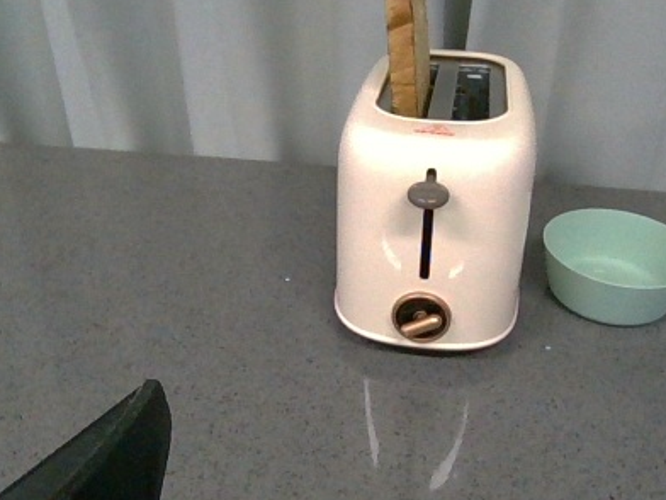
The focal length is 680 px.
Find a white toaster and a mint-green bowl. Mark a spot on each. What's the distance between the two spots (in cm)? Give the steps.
White toaster: pixel (435, 187), depth ≈ 38.9 cm
Mint-green bowl: pixel (620, 266), depth ≈ 58.7 cm
Gap across the image ≈ 18.5 cm
Depth gap = 58.7 - 38.9 = 19.8 cm
Distance = √(gap across the image² + depth gap²) = √(18.5² + 19.8²) = 27.1 cm
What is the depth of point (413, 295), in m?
0.440
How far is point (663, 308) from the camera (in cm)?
51.0
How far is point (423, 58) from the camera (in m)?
0.483
